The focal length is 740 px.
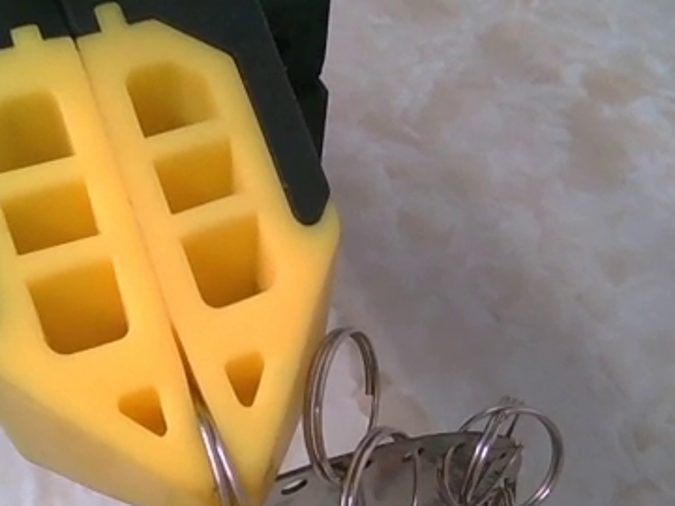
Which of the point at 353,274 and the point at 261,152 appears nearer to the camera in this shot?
the point at 261,152

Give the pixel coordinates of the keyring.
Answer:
(404, 461)

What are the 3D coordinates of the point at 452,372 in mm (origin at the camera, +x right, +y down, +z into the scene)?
(54, 57, 352)

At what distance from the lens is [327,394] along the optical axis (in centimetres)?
34.1

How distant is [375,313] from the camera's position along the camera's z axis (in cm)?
37.2

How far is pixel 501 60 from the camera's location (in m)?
0.509

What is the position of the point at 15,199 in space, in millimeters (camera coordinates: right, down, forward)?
(-39, -7, 87)

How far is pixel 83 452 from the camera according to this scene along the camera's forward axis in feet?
0.283

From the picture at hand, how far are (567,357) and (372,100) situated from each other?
20.8 cm

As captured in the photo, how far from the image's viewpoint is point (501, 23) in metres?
0.536

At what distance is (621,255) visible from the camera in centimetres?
40.2

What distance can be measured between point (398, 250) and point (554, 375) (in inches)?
4.04

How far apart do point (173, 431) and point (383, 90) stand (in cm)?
42.4

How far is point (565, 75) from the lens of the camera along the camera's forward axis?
0.500 metres

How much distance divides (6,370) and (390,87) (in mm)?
431

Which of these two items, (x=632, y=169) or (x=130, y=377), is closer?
(x=130, y=377)

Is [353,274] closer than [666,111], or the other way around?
[353,274]

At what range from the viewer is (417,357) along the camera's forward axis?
1.170 ft
